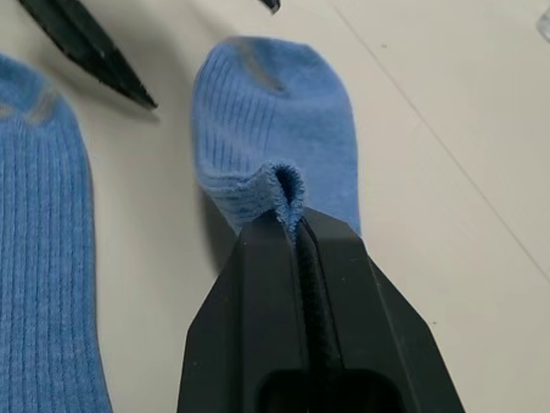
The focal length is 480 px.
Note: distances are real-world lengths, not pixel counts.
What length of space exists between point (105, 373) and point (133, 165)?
77 millimetres

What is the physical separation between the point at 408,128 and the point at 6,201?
19.2 centimetres

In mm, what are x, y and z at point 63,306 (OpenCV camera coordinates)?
(-60, 28, 133)

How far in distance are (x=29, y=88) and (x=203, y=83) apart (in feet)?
0.232

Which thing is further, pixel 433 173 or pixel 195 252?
pixel 433 173

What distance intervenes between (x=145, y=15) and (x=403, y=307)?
215 mm

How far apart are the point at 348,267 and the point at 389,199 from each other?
14.8 cm

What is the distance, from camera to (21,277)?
133 mm

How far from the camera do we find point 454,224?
219mm

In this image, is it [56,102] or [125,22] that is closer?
[56,102]

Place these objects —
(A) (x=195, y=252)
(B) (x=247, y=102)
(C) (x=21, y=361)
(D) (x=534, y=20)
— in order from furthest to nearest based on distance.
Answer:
(D) (x=534, y=20), (B) (x=247, y=102), (A) (x=195, y=252), (C) (x=21, y=361)

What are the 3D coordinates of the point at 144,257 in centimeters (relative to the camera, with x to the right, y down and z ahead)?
(-4.4, 1.7, 15.8)

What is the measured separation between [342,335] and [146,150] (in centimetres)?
14.0

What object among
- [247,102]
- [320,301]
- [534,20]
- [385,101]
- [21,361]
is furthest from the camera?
[534,20]

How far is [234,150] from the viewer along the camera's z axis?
0.190 m

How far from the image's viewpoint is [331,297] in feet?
0.217

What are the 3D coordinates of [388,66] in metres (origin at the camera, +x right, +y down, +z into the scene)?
(0.068, -0.084, 0.286)

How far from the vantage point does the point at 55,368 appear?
0.122 metres

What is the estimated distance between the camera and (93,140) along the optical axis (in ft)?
0.580

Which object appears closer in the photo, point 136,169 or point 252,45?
point 136,169

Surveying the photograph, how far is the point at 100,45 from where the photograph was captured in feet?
0.594

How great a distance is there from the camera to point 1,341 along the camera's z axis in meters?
0.121

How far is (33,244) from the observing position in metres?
0.140
